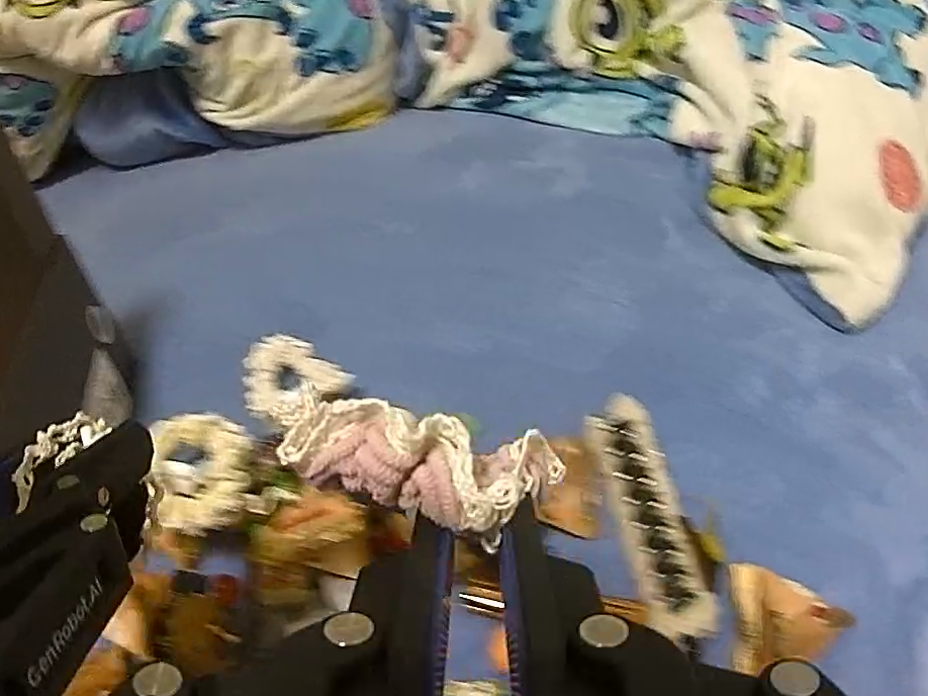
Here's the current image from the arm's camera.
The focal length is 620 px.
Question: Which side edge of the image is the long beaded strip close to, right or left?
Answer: Right.

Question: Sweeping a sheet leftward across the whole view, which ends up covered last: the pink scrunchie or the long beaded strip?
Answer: The pink scrunchie.

